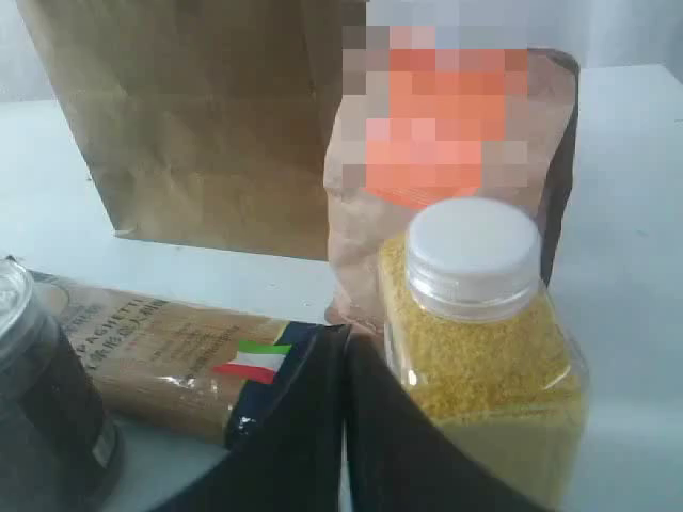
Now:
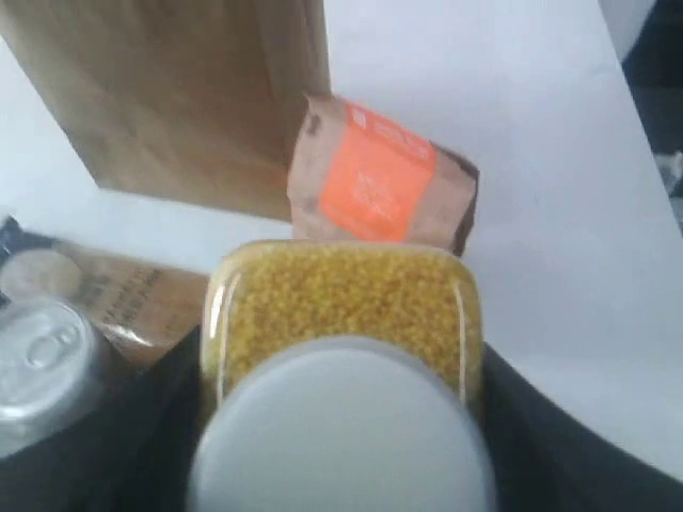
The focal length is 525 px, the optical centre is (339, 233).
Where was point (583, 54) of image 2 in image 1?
[663, 110]
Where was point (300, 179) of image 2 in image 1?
[337, 154]
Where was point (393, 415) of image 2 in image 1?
moved
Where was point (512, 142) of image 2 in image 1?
[597, 184]
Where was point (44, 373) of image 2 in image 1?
out of view
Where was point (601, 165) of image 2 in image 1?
out of view
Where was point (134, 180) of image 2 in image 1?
[157, 223]
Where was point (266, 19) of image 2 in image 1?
out of view
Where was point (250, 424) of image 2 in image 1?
moved
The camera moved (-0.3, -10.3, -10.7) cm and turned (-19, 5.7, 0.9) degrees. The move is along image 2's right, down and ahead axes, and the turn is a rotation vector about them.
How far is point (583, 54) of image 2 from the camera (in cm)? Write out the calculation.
Same point in image 1: (663, 110)
Lens distortion: small
Corrected for the turn = (663, 110) rotated by (19, -5.7, -0.9) degrees = (631, -89)
Disparity in y = -89 - 54 = -143 px
Pixels from centre = -89 - 233 = -322 px
Depth = (focal length × move down - pixels from centre × move ahead) / disparity = (525 × (-10.3) - (-322) × (-10.7)) / (-143) = (-5407.5 - 3445.4) / (-143) = -8852.9 / (-143) = 61.9 cm
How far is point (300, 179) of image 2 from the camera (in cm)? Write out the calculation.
Same point in image 1: (337, 154)
Lens distortion: small
Corrected for the turn = (337, 154) rotated by (19, -5.7, -0.9) degrees = (278, -42)
Disparity in y = -42 - 179 = -221 px
Pixels from centre = -42 - 233 = -275 px
Depth = (focal length × move down - pixels from centre × move ahead) / disparity = (525 × (-10.3) - (-275) × (-10.7)) / (-221) = (-5407.5 - 2942.5) / (-221) = -8350 / (-221) = 37.8 cm
